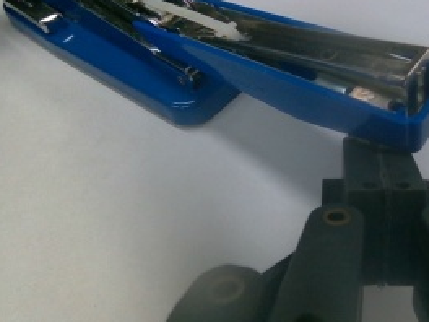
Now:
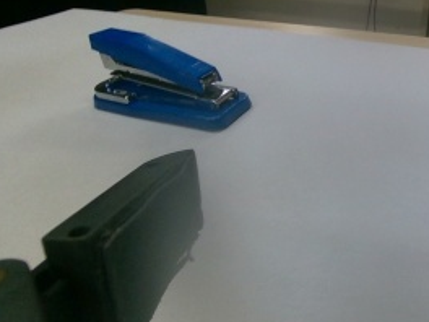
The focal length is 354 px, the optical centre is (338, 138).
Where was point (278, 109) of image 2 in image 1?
hidden
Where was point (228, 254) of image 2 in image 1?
out of view
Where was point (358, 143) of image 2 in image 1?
out of view
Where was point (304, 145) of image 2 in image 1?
hidden
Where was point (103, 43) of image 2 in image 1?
out of view
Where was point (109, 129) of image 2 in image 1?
[15, 81]
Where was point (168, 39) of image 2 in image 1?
out of view
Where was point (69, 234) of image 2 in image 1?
on the gripper
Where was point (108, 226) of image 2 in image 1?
on the gripper
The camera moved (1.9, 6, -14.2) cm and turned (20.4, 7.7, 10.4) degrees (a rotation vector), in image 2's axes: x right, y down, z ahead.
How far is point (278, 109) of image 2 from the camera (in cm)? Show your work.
In image 1: hidden, so can't triangulate
Estimated depth ≈ 29.0 cm
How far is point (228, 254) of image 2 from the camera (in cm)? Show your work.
In image 1: out of view, so can't triangulate
Estimated depth ≈ 17.4 cm
